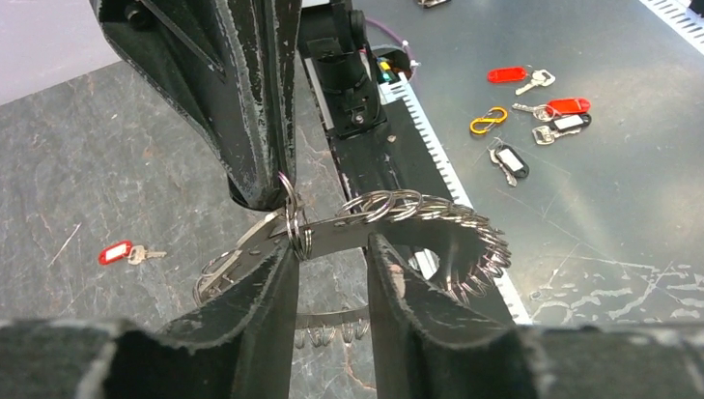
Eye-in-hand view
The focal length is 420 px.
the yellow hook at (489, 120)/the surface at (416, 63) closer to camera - The yellow hook at (489, 120)
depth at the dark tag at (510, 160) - 48.5cm
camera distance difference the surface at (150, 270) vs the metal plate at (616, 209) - 7.1cm
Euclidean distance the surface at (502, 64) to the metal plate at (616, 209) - 24.2cm
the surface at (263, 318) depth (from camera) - 7.9cm
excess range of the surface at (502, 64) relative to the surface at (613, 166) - 10.3cm
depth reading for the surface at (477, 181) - 48.7cm
